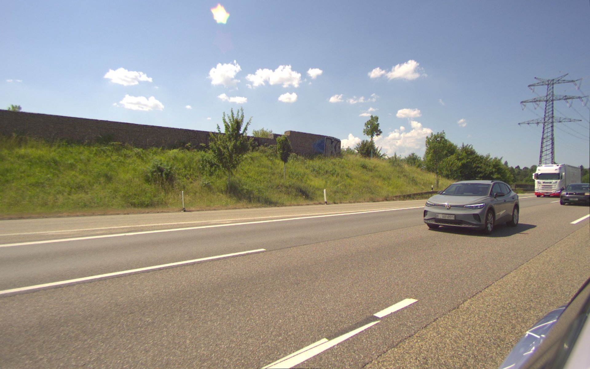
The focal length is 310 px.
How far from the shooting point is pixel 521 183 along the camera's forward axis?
53283 mm

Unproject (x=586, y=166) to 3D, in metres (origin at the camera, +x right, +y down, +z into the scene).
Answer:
(42.04, -2.02, 43.46)

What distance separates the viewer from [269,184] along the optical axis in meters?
24.4

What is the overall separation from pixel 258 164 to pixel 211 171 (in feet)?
15.2

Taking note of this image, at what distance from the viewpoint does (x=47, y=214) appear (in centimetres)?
1314

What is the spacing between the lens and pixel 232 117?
21.9m

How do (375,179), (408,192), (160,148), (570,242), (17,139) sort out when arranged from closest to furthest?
(570,242), (17,139), (160,148), (408,192), (375,179)

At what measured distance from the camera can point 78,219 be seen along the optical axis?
12069mm

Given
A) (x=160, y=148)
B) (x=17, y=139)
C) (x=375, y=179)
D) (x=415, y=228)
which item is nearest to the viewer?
(x=415, y=228)

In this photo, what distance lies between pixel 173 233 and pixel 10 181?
14321 millimetres

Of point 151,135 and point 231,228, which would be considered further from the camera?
point 151,135

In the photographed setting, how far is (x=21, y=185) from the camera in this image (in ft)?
54.6

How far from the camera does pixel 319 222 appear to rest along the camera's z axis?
11.3m

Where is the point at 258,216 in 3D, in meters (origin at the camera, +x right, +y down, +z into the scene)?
(-1.36, 1.46, 12.94)

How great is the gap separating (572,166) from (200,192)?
144 feet

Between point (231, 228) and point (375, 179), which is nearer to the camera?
point (231, 228)

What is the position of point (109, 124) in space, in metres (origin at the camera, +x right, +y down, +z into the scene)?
(-13.37, -3.97, 22.49)

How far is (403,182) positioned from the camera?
3405 centimetres

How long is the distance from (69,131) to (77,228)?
49.7 feet

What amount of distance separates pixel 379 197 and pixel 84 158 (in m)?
21.7

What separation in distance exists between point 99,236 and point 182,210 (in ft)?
25.7

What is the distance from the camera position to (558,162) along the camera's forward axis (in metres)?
36.2

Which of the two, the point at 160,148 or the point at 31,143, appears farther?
the point at 160,148
